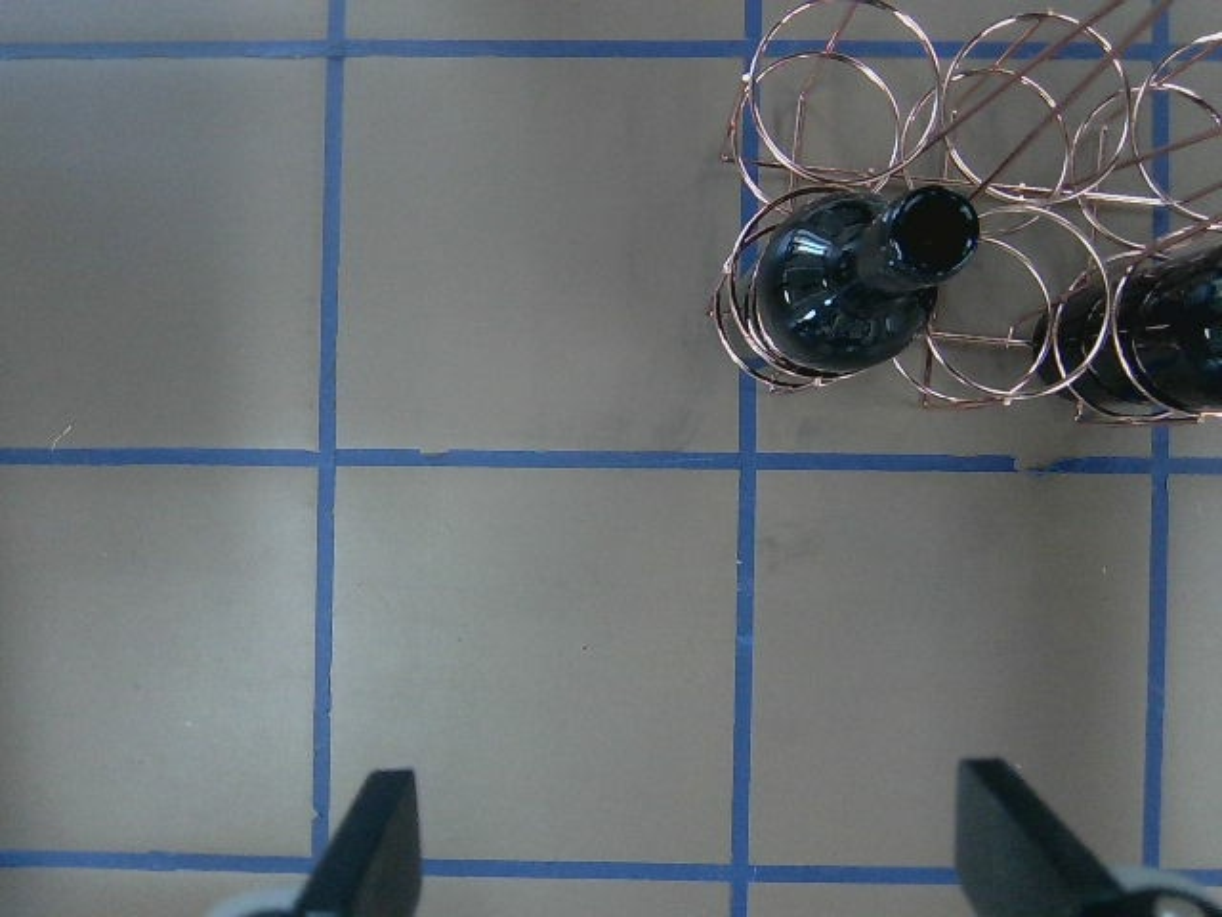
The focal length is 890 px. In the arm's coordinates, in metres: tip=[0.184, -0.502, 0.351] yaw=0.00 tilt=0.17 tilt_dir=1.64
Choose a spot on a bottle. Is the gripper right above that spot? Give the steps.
Bottle: at (850, 272)
Going straight down, the gripper lands at: (646, 592)
Gap right in the image ≈ 0.072 m
Gap up in the image ≈ 0.131 m
Image right, in the arm's axes = (cos(yaw), sin(yaw)) = (cos(0.00), sin(0.00)) = (1.000, 0.000)
Image up, in the arm's axes = (-sin(yaw), cos(yaw)) = (0.000, 1.000)
Move = gap right × image right + gap up × image up = 0.072 × (1.000, 0.000) + 0.131 × (0.000, 1.000) = (0.072, 0.131) m
Goal = tip + move = (0.184, -0.502) + (0.072, 0.131) = (0.256, -0.371) m
Distance to move = √(0.072² + 0.131²) = 0.149 m
Lined up (within 0.02 m)? 0.149 ≥ 0.02, so no
